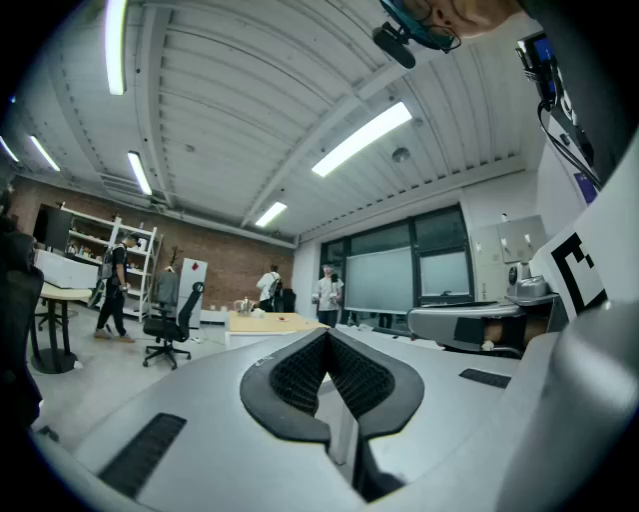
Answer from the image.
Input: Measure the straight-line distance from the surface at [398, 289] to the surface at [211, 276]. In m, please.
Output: 4.4
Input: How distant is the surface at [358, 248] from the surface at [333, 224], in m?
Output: 0.8
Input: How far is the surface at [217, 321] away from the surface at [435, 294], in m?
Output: 4.9
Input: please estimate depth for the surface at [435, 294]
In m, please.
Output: 2.1
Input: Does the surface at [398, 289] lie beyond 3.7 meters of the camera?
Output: no
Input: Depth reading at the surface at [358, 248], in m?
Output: 3.6
